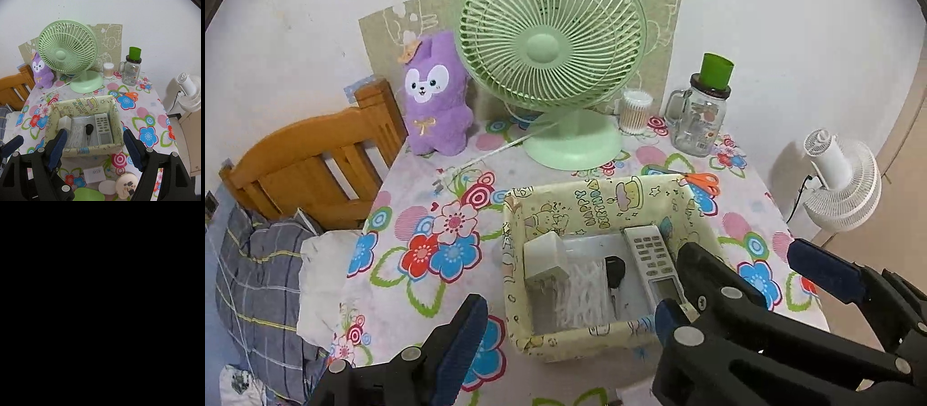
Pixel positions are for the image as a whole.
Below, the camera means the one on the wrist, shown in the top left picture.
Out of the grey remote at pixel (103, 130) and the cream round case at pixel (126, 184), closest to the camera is the cream round case.
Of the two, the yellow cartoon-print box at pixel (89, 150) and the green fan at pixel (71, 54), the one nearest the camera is the yellow cartoon-print box.
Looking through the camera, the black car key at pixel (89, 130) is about 30 centimetres away.
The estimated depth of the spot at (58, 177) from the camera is 6 centimetres.
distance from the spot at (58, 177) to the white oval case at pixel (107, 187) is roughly 22 centimetres
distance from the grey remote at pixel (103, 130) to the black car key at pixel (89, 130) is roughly 5 centimetres
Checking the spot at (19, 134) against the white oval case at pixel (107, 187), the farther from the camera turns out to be the spot at (19, 134).
